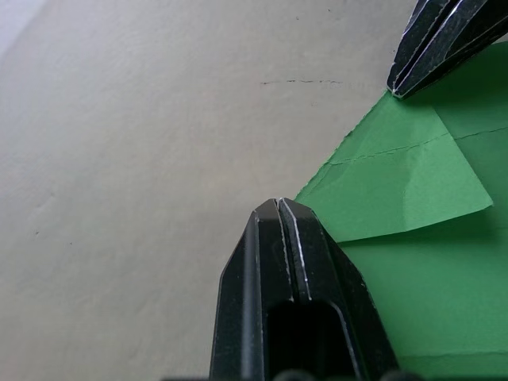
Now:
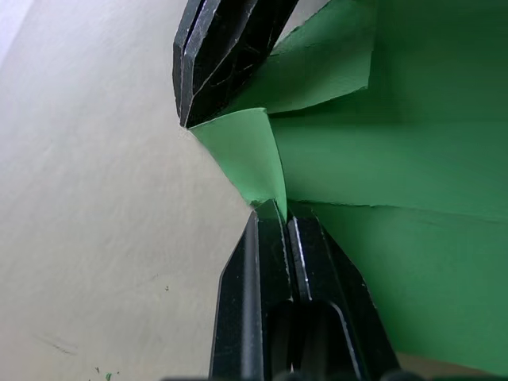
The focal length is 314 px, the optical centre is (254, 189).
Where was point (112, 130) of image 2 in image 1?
[141, 186]
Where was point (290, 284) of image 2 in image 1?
on the gripper
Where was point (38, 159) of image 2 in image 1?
[25, 208]
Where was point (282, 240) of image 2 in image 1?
on the gripper
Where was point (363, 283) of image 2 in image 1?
on the gripper
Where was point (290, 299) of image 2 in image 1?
on the gripper
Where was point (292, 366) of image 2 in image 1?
on the gripper
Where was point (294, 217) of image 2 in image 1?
on the gripper
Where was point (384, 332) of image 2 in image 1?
on the gripper
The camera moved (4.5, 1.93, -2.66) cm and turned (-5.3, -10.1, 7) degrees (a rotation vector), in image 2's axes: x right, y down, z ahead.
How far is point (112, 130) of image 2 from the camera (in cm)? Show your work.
In image 1: (141, 186)
Lens distortion: small
Corrected for the turn = (141, 186) rotated by (5.3, 10.1, -7) degrees = (199, 168)
Disparity in x = 199 - 112 = 87 px
Pixels from centre = 199 - 254 = -55 px
Depth = (focal length * move right - pixels from centre * move ahead) / disparity = (314 * 4.5 - (-55) * (-2.66)) / 87 = (1413 - 146.3) / 87 = 1266.7 / 87 = 14.6 cm
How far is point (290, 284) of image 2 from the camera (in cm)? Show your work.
In image 1: it moves with the camera, so can't triangulate
Depth by eye ≈ 6.2 cm
